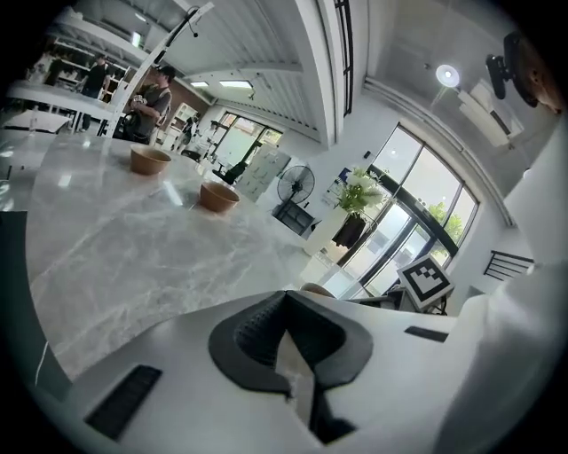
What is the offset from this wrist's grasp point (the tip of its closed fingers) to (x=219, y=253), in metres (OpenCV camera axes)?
(-0.122, -0.006, 0.111)

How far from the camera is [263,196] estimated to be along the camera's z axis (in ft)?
10.40

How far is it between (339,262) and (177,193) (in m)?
3.73

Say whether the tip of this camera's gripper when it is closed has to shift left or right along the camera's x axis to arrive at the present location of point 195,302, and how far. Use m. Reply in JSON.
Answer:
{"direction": "left", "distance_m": 0.110}

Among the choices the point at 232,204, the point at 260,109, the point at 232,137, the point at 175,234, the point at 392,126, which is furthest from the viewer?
the point at 232,137

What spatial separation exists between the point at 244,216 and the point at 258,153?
345.8 centimetres

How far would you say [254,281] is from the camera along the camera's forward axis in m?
0.22

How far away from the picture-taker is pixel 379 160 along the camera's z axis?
9.516ft

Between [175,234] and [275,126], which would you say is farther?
[275,126]

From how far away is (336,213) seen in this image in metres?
0.47

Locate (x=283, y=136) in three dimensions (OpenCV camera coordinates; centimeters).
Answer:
(-1.6, -267.3, 352.6)

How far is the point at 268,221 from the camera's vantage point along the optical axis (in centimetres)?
55.5

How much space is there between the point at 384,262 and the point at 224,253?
4.04 meters

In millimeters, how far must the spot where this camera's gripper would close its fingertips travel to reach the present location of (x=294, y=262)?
269

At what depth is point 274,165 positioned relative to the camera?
123.70 inches

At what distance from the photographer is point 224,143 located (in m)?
4.49

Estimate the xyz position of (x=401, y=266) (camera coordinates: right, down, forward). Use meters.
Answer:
(3.149, 1.079, 2.843)

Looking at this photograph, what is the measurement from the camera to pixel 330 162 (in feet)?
10.26

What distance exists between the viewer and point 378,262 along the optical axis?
307.6cm

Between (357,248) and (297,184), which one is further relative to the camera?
(357,248)

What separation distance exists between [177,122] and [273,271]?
7.27m

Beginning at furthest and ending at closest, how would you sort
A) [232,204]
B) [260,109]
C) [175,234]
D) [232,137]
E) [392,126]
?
1. [232,137]
2. [260,109]
3. [392,126]
4. [232,204]
5. [175,234]

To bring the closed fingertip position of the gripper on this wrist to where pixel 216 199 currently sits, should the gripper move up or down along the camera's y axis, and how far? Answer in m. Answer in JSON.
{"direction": "up", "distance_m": 0.117}

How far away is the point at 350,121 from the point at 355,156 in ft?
3.67

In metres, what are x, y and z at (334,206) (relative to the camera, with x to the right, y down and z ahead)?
(1.217, -0.493, 3.132)

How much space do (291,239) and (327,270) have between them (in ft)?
0.61

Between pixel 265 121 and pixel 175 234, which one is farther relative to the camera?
pixel 265 121
